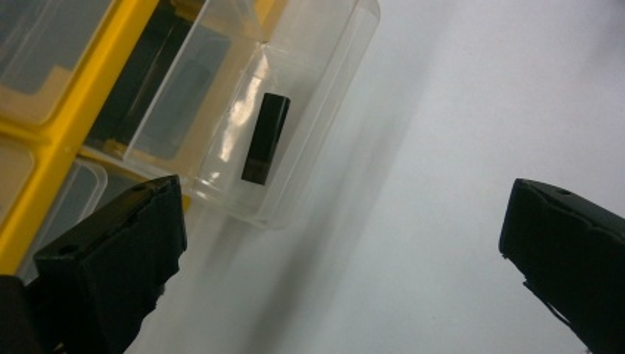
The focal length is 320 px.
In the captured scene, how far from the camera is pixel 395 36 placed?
0.251 m

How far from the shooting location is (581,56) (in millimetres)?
240

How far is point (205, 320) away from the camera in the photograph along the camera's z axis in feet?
0.745

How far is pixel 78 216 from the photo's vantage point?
15.0 centimetres

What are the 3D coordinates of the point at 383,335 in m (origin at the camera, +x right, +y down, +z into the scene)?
(0.049, 0.109, 0.219)

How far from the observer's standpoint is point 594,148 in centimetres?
22.9

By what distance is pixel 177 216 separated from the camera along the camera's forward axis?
8.4 cm

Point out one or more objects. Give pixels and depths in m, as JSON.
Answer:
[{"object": "small black block", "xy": [267, 136], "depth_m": 0.212}]

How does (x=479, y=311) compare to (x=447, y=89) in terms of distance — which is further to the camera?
(x=447, y=89)

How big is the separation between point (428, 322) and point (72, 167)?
0.226 metres

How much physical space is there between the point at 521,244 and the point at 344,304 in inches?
6.64

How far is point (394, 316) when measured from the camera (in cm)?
22.1

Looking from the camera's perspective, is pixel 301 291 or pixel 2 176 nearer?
pixel 2 176

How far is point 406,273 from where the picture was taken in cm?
22.4

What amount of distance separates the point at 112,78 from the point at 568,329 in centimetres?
30.7

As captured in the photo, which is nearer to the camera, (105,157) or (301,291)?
(105,157)

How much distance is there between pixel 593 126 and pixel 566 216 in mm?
234

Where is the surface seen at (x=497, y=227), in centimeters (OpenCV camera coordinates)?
(13.1, 3.6, 22.5)
